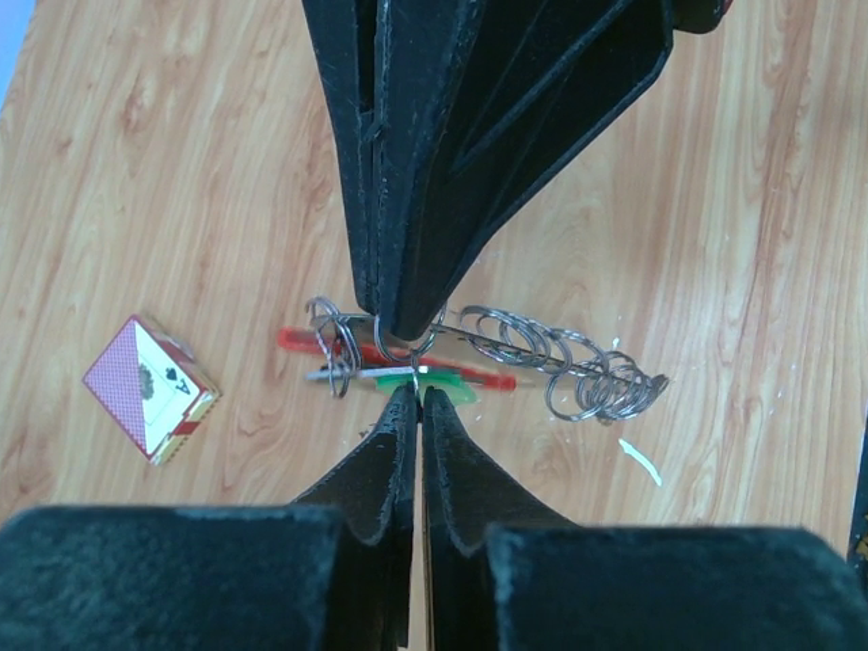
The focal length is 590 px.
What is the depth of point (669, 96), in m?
0.38
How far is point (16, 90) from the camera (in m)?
0.53
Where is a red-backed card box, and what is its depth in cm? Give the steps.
Position in the image: (155, 392)
Edges: (114, 417), (189, 354)
Span in pixels = sqrt((189 - 114)**2 + (417 - 354)**2) = 98 px
Actual span ~ 6.9 cm
Depth = focal length * actual span / span in pixels = 590 * 6.9 / 98 = 41.5 cm
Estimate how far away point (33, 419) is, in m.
0.47
